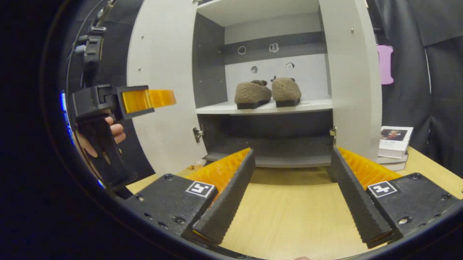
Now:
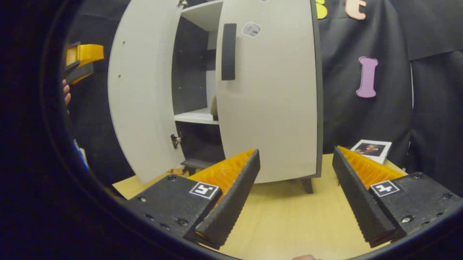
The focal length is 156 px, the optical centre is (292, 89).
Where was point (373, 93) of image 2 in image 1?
[391, 80]
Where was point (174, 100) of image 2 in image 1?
[196, 94]
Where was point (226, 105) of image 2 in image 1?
moved
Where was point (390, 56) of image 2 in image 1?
[404, 43]
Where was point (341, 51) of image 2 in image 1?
hidden
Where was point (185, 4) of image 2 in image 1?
[199, 1]
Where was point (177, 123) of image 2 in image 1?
[199, 117]
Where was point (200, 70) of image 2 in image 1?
[219, 64]
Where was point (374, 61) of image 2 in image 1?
[390, 48]
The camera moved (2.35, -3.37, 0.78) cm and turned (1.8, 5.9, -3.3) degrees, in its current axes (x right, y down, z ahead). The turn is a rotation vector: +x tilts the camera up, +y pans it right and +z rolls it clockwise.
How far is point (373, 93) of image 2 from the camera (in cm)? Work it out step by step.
Match in image 1: (391, 80)
Lens distortion: too large to triangulate
Depth by eye ~ 91.5 cm
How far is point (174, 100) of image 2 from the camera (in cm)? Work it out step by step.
Match in image 1: (196, 94)
Lens distortion: too large to triangulate
Depth by eye ~ 44.2 cm
